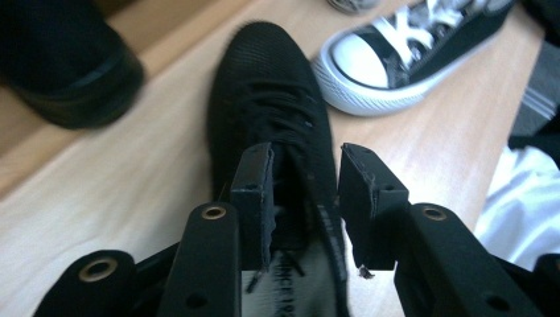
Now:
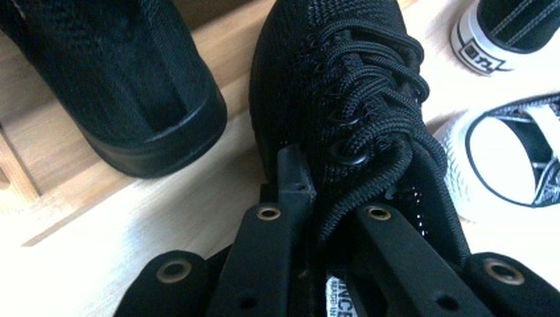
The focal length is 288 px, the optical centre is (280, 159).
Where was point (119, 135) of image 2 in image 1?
[52, 86]
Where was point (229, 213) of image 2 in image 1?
[164, 149]
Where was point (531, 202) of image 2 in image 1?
[389, 86]
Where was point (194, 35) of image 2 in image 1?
[109, 24]
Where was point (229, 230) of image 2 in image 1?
[166, 161]
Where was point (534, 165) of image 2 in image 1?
[384, 60]
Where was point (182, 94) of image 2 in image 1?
[96, 47]
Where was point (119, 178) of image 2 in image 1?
[65, 139]
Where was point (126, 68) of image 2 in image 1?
[41, 23]
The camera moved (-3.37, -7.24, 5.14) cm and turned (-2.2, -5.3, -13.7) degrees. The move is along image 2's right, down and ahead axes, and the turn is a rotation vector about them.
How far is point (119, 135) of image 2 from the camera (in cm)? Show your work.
Same point in image 1: (52, 86)
Lens distortion: small
Corrected for the turn = (52, 86) rotated by (2.2, 5.3, 13.7) degrees = (113, 33)
Shift in y = 33 - 135 = -102 px
Pixels from centre = 33 - 159 = -126 px
Depth = (focal length × move down - pixels from centre × move ahead) / shift = (288 × (-7.24) - (-126) × 5.14) / (-102) = (-2085.12 - (-647.64)) / (-102) = -1437.48 / (-102) = 14.1 cm
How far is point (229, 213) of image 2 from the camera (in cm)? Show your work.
Same point in image 1: (164, 149)
Lens distortion: small
Corrected for the turn = (164, 149) rotated by (2.2, 5.3, 13.7) degrees = (200, 115)
Shift in y = 115 - 213 = -98 px
Pixels from centre = 115 - 159 = -44 px
Depth = (focal length × move down - pixels from centre × move ahead) / shift = (288 × (-7.24) - (-44) × 5.14) / (-98) = (-2085.12 - (-226.16)) / (-98) = -1858.96 / (-98) = 19.0 cm
